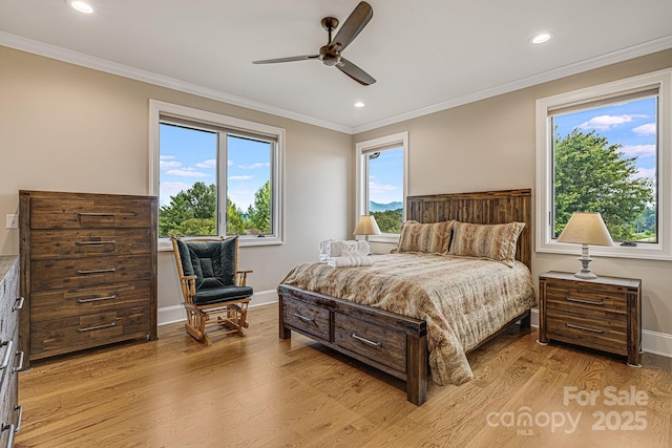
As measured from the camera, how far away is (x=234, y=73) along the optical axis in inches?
139

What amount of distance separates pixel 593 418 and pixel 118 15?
4153 millimetres

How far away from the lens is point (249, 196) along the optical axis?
4488 mm

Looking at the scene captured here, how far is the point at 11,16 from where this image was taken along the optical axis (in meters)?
2.52

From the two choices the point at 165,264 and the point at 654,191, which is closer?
the point at 654,191

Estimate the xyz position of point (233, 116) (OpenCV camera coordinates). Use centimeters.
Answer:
(-128, -134, 421)

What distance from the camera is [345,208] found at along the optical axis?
219 inches

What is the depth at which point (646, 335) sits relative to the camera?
292 cm

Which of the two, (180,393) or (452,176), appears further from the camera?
(452,176)

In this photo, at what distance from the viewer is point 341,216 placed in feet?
18.0

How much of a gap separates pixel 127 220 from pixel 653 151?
474 centimetres

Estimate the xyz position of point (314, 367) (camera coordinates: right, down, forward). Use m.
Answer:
(-0.17, 1.11, 2.60)

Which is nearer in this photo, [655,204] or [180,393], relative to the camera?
[180,393]

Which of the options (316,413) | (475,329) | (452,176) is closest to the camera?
(316,413)

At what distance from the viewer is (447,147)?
436 cm

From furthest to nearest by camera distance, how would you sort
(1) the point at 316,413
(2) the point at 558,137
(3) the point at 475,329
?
(2) the point at 558,137, (3) the point at 475,329, (1) the point at 316,413

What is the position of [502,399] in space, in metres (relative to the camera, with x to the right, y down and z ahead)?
(1.06, 1.12, 2.14)

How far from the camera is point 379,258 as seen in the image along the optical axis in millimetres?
3469

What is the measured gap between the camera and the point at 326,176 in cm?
524

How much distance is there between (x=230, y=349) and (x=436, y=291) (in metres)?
1.88

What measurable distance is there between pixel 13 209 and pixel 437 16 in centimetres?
380

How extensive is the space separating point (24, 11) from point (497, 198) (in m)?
4.52

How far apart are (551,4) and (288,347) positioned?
11.0 feet
